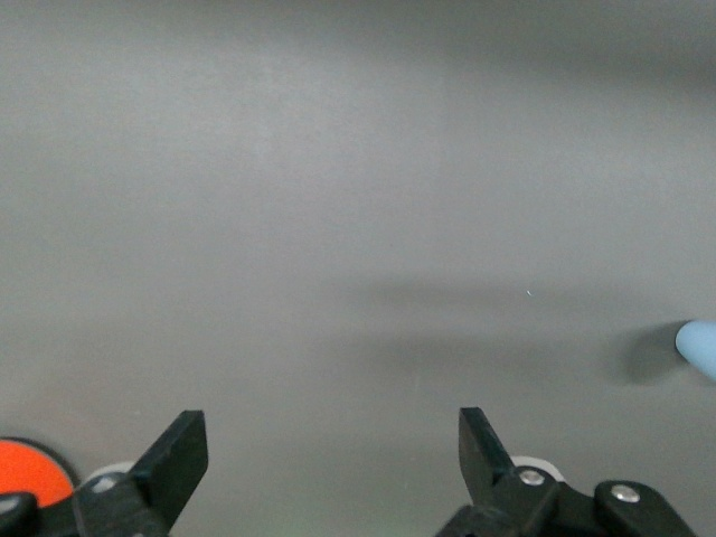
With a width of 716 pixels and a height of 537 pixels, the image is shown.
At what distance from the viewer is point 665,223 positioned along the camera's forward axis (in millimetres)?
548

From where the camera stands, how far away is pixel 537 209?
540 millimetres

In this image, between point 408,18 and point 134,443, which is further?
point 134,443

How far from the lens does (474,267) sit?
0.554 metres

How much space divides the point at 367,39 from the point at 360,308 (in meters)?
0.320

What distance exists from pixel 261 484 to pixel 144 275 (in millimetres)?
333

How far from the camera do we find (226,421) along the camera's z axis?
23.28 inches

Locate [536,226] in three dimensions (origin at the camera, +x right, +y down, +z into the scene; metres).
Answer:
(0.220, -0.059, 0.545)

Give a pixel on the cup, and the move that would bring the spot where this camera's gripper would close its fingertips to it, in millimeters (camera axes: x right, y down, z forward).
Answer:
(699, 348), offset (432, 31, 371)

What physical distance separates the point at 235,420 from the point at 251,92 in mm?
424

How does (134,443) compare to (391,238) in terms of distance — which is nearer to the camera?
(391,238)

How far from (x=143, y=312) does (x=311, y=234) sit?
0.789ft

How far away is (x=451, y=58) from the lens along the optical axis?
501 millimetres

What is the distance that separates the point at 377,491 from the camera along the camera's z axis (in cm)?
62.0

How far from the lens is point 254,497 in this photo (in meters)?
0.617

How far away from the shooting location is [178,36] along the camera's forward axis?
48.9cm

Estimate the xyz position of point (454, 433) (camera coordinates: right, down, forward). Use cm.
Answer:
(13.0, 22.3, 60.2)

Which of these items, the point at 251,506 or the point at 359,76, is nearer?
the point at 359,76
